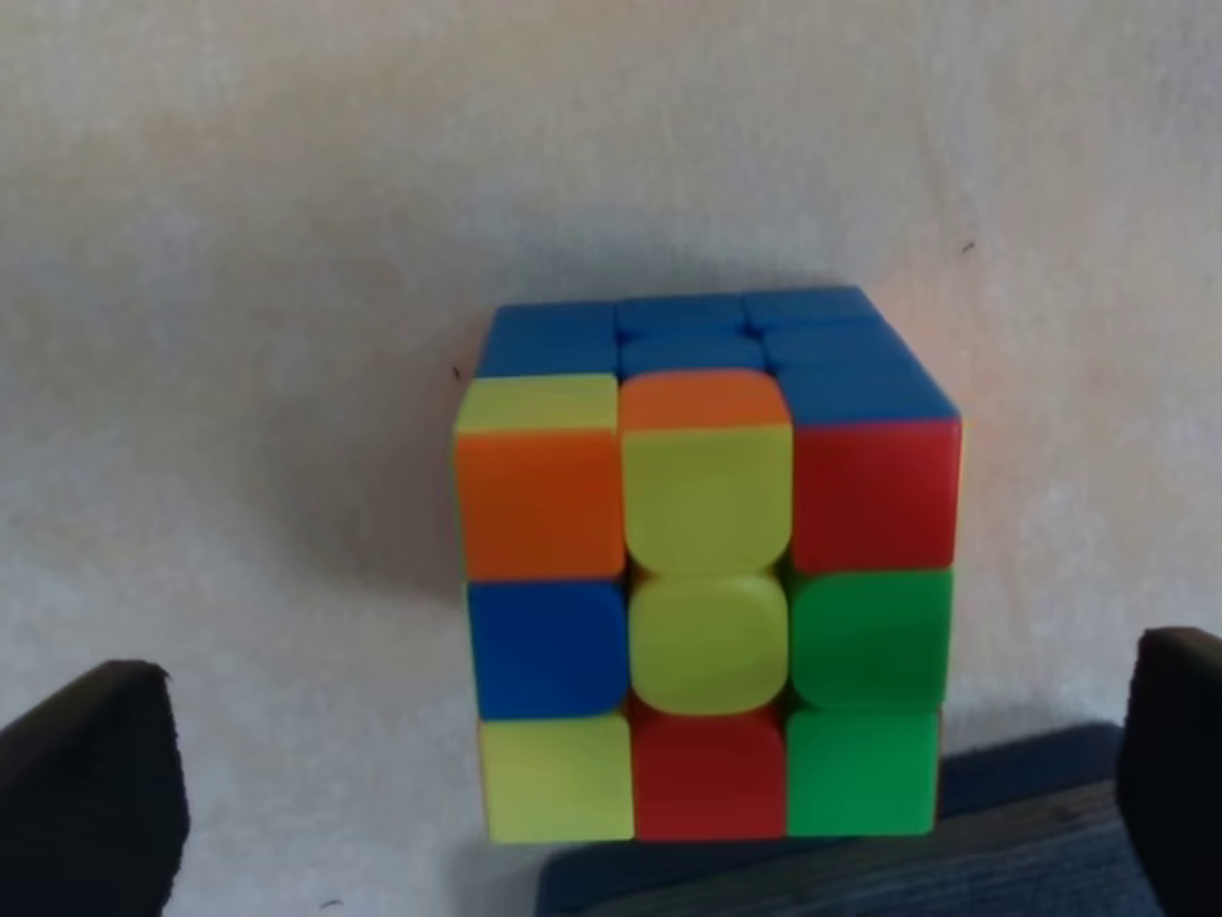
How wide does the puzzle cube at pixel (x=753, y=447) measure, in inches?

I'd estimate 2.1 in.

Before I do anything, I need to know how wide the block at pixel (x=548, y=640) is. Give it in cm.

About 1.7 cm.

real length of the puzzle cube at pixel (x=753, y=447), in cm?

It's 7.5 cm long.

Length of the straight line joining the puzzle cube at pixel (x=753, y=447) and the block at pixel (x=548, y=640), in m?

It comes to 0.032 m.

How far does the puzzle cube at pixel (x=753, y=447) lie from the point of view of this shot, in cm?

I'd estimate 12.1 cm.

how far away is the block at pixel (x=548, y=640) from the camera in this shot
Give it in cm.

Around 13.0 cm.

